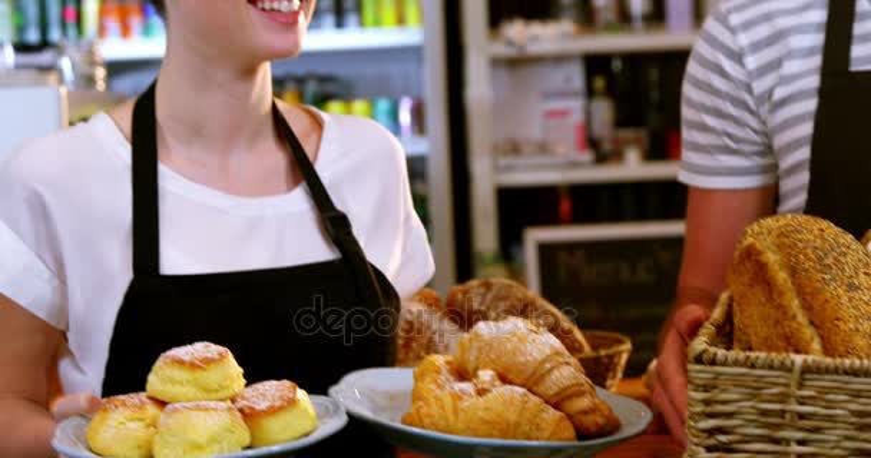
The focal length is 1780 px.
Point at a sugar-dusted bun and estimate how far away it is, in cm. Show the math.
Location: (195, 374)
Endpoints: (148, 378), (241, 371)
Apparent size = √((241 − 148)² + (378 − 371)²) = 93 px
Physical size ≈ 8.2 cm
Distance from the camera = focal length × physical size ÷ apparent size = 1780 × 8.2 ÷ 93 = 156.9 cm
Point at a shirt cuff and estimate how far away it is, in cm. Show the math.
Location: (725, 181)
Endpoints: (678, 179), (777, 181)
Apparent size = √((777 − 678)² + (181 − 179)²) = 99 px
Physical size ≈ 11.8 cm
Distance from the camera = focal length × physical size ÷ apparent size = 1780 × 11.8 ÷ 99 = 212.2 cm
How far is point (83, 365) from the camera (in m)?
1.950
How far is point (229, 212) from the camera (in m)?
1.966
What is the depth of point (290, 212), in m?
1.985
